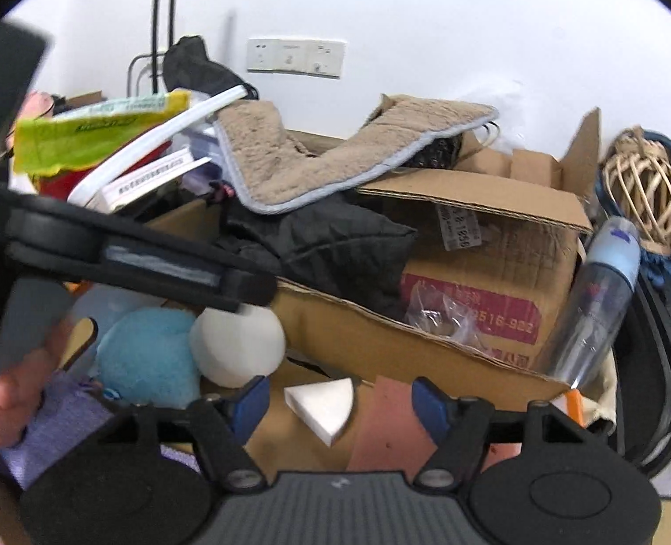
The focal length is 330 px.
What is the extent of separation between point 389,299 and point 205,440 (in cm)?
19.9

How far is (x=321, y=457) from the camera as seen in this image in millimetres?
178

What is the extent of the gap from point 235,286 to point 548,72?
68.6 centimetres

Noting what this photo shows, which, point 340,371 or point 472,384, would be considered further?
point 340,371

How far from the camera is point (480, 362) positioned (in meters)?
0.174

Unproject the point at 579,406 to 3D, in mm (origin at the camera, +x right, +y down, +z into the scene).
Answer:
(144, 75, 141)

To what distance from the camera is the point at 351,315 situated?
0.624ft

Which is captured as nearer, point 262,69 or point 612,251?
point 612,251

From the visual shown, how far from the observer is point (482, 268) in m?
0.315

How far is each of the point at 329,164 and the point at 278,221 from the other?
82 mm

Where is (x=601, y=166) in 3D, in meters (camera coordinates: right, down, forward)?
(0.503, -0.221, 0.448)

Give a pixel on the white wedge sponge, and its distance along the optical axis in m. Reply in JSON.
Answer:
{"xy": [323, 406], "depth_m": 0.186}

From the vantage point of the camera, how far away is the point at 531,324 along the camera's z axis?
0.290m

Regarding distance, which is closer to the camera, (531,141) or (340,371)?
(340,371)

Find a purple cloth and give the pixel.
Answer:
(54, 424)

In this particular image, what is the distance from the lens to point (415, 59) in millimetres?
553

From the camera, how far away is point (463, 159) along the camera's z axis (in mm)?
456

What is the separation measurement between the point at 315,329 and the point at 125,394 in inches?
5.21

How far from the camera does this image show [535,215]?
207mm
